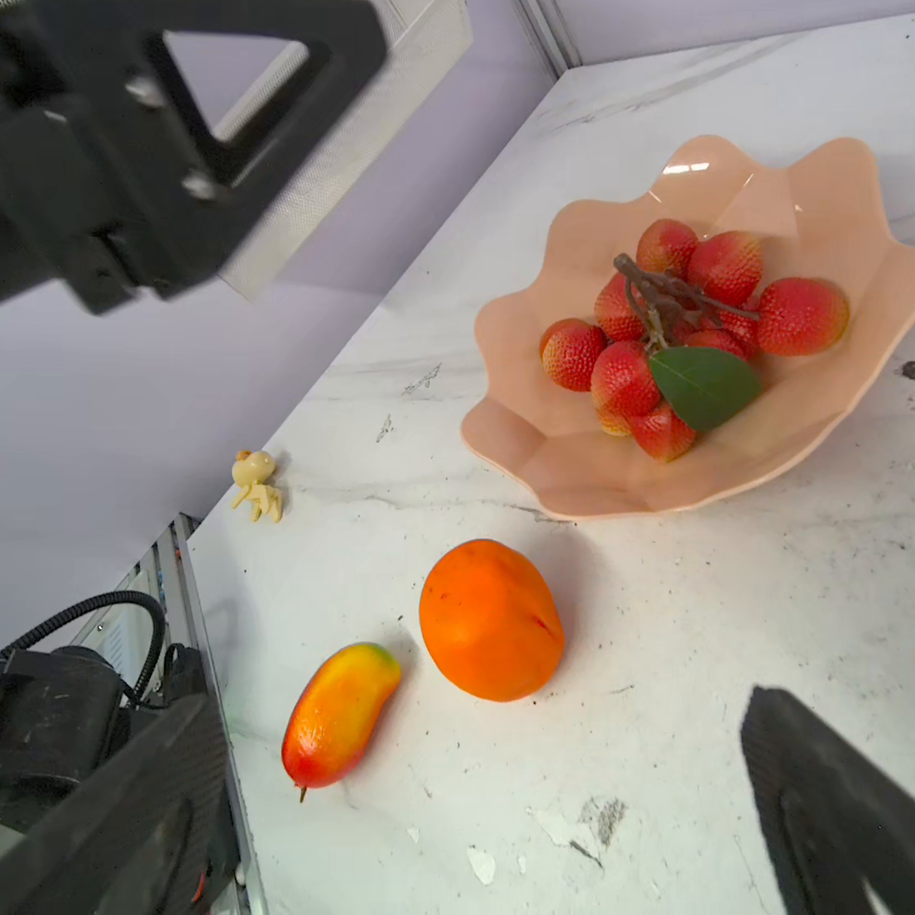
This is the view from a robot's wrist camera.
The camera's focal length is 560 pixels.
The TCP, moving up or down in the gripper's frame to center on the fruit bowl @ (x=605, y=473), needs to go 9 centimeters down.
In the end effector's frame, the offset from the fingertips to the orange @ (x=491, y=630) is 1 centimeter right, 12 centimeters down and 13 centimeters forward.
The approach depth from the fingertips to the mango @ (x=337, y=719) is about 15 centimeters.
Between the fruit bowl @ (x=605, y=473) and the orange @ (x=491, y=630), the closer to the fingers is the orange.
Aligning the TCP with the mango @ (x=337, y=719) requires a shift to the left.
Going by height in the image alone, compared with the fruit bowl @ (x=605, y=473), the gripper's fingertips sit lower.
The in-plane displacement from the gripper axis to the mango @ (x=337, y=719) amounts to 8 centimeters left and 21 centimeters down.
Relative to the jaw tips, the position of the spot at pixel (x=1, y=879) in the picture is lower.
